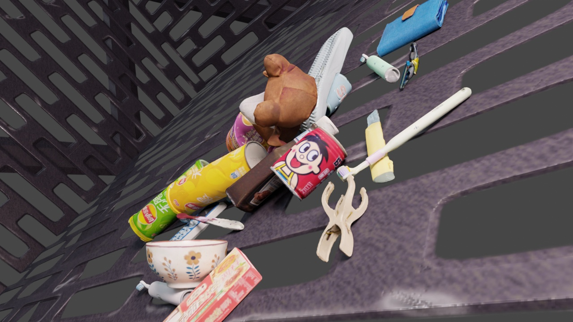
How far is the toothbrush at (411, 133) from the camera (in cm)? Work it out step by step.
Edges: (339, 176), (472, 91)
Actual span across the line of sight ≈ 19.1 cm
Span in the image = √((472 − 339)² + (176 − 91)²) = 158 px
Focal length ≈ 410 px
Depth = focal length × actual span / span in the image = 410 × 19.1 / 158 = 49.6 cm
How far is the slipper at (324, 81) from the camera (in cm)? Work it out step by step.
Edges: (340, 28), (303, 131)
Actual span across the line of sight ≈ 21.2 cm
Span in the image = √((340 − 303)² + (131 − 28)²) = 109 px
Depth = focal length × actual span / span in the image = 410 × 21.2 / 109 = 79.7 cm
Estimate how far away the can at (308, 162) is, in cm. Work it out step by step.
Edges: (285, 185), (335, 137)
Actual span across the line of sight ≈ 9.8 cm
Span in the image = √((335 − 285)² + (185 − 137)²) = 69 px
Depth = focal length × actual span / span in the image = 410 × 9.8 / 69 = 58.2 cm
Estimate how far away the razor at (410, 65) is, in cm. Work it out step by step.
Edges: (415, 41), (401, 90)
Actual span across the line of sight ≈ 8.3 cm
Span in the image = √((415 − 401)² + (90 − 41)²) = 51 px
Depth = focal length × actual span / span in the image = 410 × 8.3 / 51 = 66.7 cm
